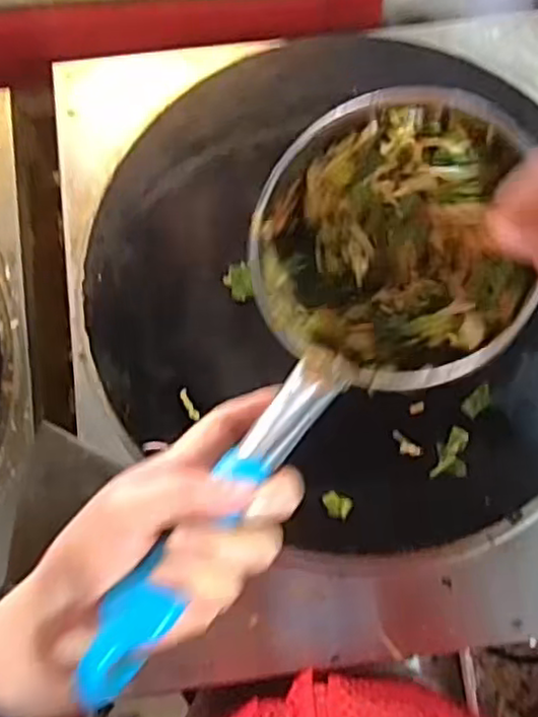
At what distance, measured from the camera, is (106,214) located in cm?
52.5

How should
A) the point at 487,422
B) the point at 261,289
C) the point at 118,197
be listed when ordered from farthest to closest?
1. the point at 118,197
2. the point at 487,422
3. the point at 261,289

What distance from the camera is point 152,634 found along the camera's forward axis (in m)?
0.283

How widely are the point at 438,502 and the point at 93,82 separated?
427 millimetres

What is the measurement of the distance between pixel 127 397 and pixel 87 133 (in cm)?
22.9

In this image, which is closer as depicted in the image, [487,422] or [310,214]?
[310,214]

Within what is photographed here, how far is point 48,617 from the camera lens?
0.301 m

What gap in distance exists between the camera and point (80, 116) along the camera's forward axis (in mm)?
575

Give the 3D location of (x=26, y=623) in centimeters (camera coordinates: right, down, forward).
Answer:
(-10.5, 11.5, 30.2)

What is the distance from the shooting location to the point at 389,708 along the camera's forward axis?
16.20 inches

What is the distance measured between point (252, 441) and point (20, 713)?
152 mm

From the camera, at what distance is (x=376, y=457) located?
47.3 cm

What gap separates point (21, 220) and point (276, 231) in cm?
24.9

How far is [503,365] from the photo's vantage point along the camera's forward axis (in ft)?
1.587

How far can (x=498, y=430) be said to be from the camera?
18.75 inches

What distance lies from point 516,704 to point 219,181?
101.3 cm

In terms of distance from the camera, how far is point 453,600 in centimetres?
75.4

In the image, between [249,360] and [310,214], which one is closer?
[310,214]

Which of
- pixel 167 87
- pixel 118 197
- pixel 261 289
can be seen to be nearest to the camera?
pixel 261 289

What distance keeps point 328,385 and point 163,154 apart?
0.849ft

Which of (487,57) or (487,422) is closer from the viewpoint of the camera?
(487,422)

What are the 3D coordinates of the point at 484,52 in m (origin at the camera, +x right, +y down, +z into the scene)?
(0.178, -0.252, 0.574)

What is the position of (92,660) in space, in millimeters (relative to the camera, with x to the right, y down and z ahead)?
(-70, 120, 275)
